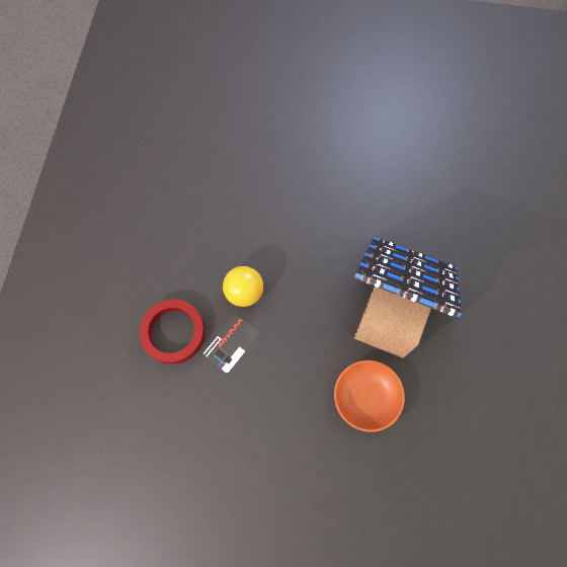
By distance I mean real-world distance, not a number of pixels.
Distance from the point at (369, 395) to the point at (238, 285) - 273 millimeters
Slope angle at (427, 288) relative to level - 52 deg
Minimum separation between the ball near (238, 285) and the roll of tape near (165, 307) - 52 millimeters
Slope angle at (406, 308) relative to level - 0 deg
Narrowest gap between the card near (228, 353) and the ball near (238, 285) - 19 millimeters
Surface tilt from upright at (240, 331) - 90 deg
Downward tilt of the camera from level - 73 deg
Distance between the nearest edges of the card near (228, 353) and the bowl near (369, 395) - 151 millimeters
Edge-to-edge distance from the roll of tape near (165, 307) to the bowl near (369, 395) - 228 millimeters
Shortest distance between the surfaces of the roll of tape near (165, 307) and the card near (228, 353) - 7 millimeters
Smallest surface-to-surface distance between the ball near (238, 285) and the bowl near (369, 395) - 179 millimeters
